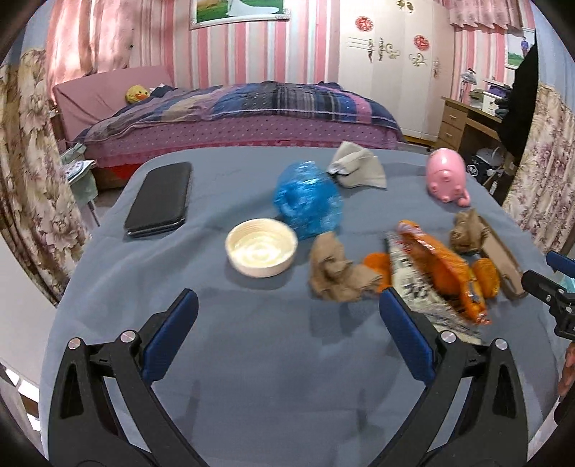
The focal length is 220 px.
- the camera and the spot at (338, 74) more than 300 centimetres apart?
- no
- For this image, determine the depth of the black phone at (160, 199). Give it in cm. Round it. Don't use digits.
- twenty-five centimetres
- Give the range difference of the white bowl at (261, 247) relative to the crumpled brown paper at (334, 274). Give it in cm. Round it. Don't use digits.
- five centimetres
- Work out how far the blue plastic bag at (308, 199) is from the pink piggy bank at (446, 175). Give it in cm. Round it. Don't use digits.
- twenty-three centimetres
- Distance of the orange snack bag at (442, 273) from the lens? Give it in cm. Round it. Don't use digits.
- fifteen centimetres
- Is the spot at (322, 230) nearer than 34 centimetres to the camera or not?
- yes
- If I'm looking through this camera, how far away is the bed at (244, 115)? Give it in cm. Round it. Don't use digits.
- one hundred centimetres
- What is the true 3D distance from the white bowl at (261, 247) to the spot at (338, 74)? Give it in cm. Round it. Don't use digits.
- two hundred forty-eight centimetres
